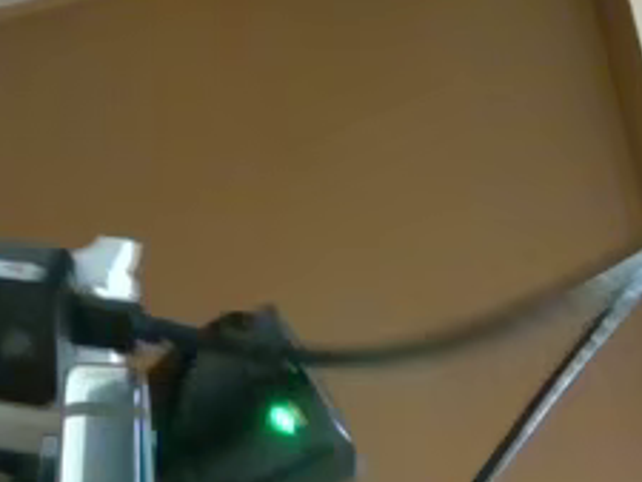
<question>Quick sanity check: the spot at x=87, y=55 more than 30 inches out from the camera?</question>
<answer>Yes</answer>
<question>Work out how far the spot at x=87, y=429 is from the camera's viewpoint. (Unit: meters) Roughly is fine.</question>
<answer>Around 0.09 meters.</answer>
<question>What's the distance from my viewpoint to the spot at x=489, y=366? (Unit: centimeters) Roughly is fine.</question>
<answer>Around 101 centimeters.</answer>
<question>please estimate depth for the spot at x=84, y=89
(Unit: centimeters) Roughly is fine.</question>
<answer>Its depth is about 96 centimeters.</answer>
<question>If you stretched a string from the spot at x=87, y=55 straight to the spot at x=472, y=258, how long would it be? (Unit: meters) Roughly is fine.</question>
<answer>Somewhere around 0.45 meters.</answer>
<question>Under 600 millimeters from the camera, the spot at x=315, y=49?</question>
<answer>No</answer>
